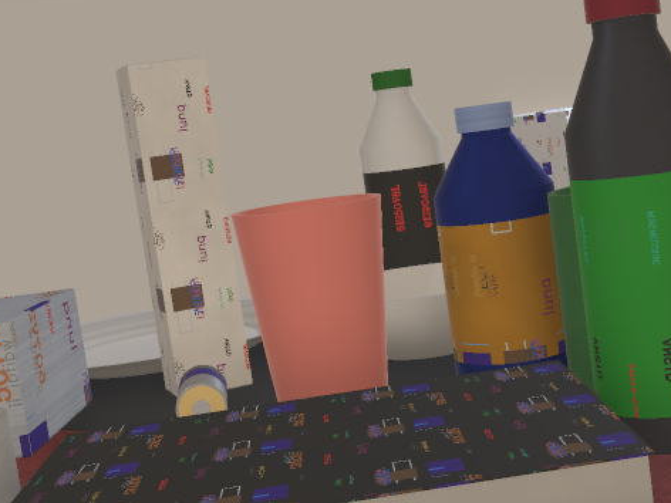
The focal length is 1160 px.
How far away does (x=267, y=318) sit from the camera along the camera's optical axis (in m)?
0.53

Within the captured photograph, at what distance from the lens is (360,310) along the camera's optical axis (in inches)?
20.75

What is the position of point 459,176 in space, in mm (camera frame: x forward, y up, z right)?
(583, 38, 63)

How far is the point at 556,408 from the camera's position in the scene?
0.43 metres

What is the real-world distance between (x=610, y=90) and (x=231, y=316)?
31.3 centimetres

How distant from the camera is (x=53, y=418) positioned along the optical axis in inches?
25.15

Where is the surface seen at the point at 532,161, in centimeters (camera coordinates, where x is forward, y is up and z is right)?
(58.8, 4.6, 10.1)

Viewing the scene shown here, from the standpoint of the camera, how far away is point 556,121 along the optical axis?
84.65 inches

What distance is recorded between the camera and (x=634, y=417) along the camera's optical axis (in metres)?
0.45

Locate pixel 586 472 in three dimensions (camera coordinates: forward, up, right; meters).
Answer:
(0.369, -0.071, 0.081)

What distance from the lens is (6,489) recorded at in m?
0.48

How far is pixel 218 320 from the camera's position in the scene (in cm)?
68.4

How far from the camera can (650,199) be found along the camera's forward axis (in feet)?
1.43
